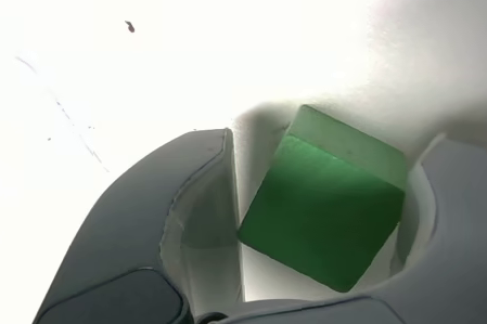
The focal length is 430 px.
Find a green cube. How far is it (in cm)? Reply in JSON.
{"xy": [323, 199], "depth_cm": 11.8}
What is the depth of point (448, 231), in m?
0.074
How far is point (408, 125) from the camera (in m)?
0.145
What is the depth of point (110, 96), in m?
0.173
